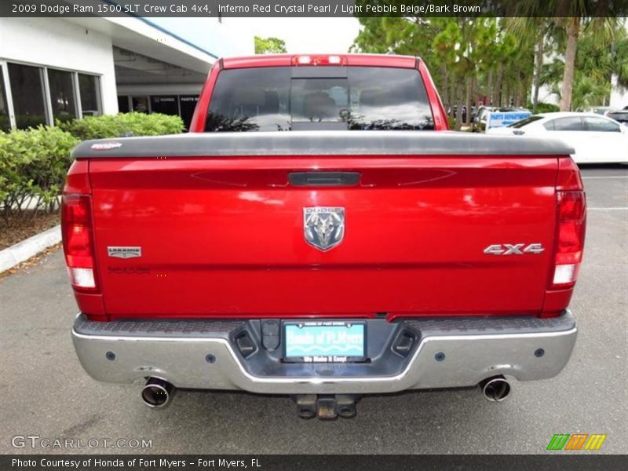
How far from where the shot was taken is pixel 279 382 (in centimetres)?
226

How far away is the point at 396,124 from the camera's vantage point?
3.70m

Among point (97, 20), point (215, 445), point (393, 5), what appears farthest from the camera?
point (393, 5)

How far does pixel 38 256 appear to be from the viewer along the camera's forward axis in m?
6.40

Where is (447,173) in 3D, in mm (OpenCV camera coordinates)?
(566, -261, 2176)

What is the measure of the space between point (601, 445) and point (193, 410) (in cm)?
234

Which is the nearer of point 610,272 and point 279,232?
point 279,232

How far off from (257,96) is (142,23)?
1125 cm

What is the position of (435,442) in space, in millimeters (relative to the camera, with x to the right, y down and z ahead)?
(675, 1151, 2863)

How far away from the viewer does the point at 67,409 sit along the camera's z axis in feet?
10.4

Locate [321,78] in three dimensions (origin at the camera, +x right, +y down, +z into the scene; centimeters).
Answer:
(5, -113, 373)

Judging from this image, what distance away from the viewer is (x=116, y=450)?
9.27 feet

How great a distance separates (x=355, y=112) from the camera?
3699 millimetres

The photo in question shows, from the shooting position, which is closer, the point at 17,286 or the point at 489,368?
the point at 489,368

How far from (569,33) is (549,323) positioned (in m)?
17.6

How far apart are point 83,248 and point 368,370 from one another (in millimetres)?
1372

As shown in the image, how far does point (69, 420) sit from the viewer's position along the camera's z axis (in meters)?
3.06

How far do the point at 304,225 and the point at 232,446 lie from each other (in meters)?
1.43

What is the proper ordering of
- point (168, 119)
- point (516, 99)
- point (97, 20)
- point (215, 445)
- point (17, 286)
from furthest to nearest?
point (516, 99) → point (168, 119) → point (97, 20) → point (17, 286) → point (215, 445)

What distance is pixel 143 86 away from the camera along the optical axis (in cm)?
2847

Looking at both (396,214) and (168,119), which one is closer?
(396,214)

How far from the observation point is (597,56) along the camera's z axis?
37844mm

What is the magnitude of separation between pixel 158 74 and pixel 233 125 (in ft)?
81.5
